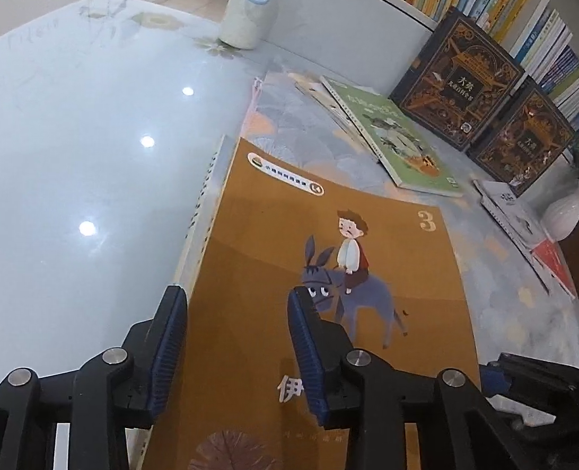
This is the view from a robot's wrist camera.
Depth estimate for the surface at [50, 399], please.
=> ~5.8 centimetres
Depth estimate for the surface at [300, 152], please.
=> ~30.9 centimetres
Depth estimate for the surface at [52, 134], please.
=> ~20.1 centimetres
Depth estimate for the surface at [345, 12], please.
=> ~45.9 centimetres
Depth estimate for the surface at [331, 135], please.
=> ~35.9 centimetres
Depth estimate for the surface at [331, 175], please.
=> ~31.1 centimetres
